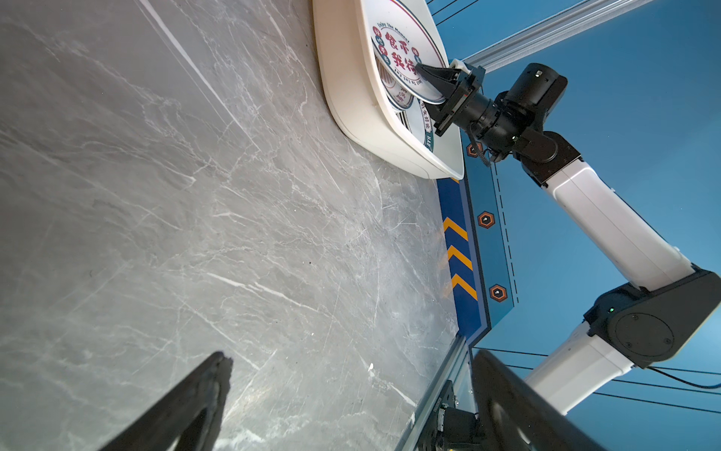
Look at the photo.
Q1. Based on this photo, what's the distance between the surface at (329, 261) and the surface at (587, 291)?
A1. 691 millimetres

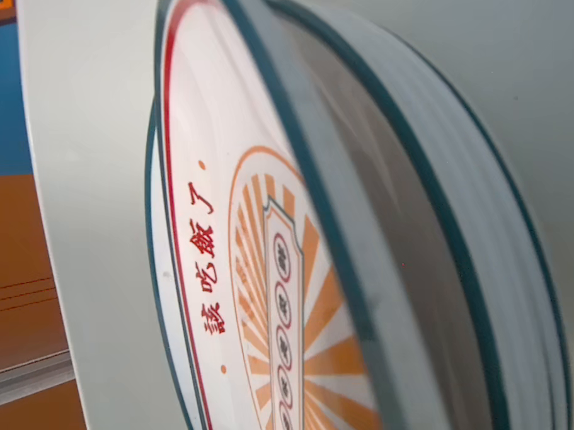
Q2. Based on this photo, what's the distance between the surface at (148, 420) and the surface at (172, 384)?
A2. 20 millimetres

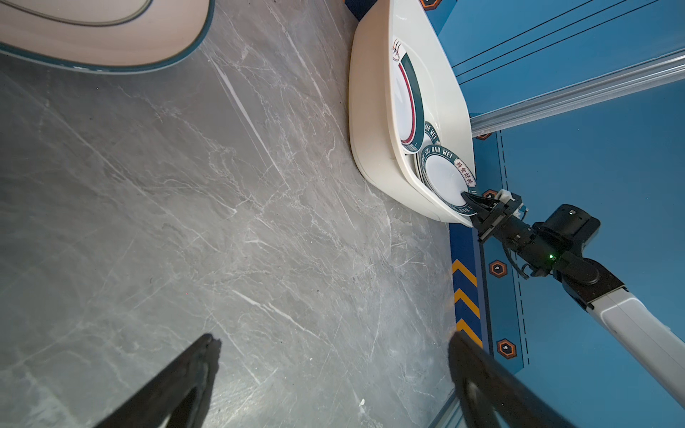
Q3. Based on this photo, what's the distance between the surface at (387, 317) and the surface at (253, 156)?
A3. 323 millimetres

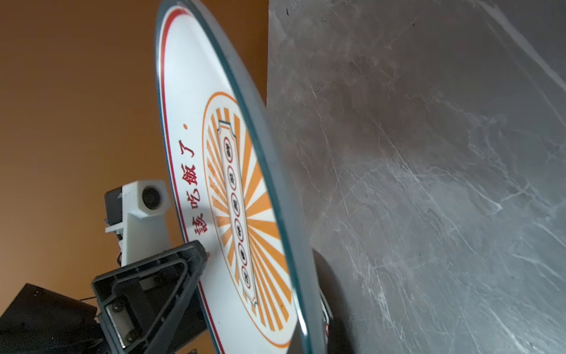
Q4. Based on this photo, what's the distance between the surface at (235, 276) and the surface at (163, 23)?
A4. 140 millimetres

